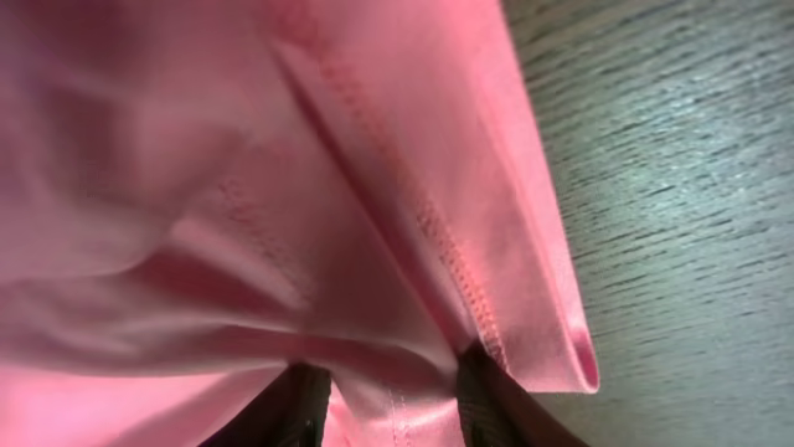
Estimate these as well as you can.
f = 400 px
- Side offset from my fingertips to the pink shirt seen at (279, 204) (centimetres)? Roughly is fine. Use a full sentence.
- The left-right offset of the pink shirt seen at (279, 204) with respect to the end effector is 2 centimetres to the left.
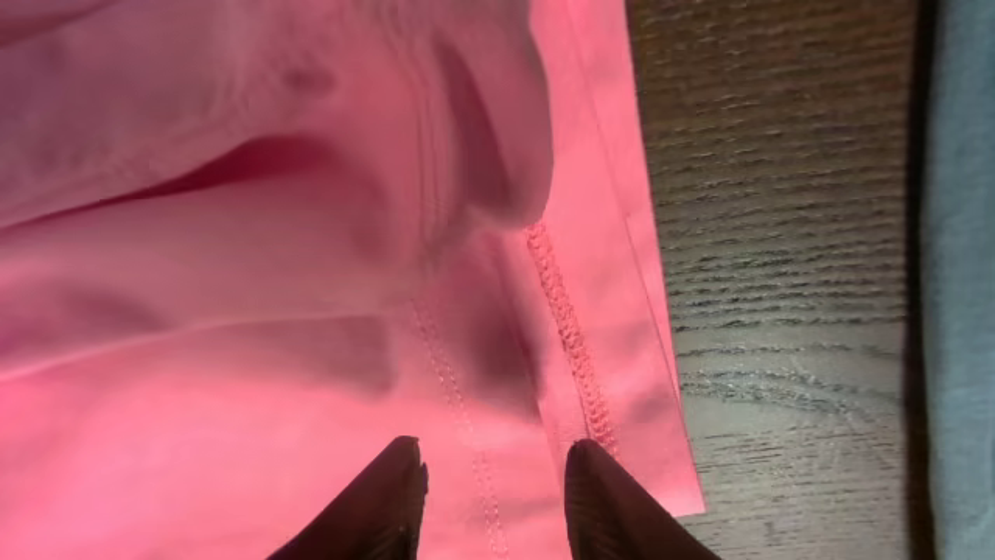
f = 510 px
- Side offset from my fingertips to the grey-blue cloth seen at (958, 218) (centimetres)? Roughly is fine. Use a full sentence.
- The left-right offset of the grey-blue cloth seen at (958, 218) with respect to the end effector is 8 centimetres to the right.
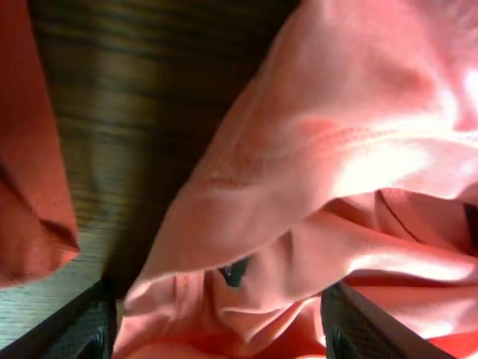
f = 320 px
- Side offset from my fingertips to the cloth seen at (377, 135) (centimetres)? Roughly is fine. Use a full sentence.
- The left-right offset of the cloth seen at (377, 135) with respect to the end effector is 3 centimetres to the right.
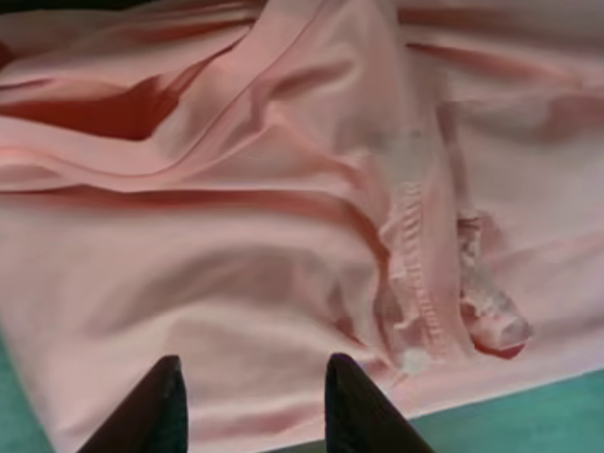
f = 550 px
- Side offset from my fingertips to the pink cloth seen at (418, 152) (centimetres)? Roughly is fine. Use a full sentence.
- The left-right offset of the pink cloth seen at (418, 152) with respect to the end effector is 6 centimetres to the right.
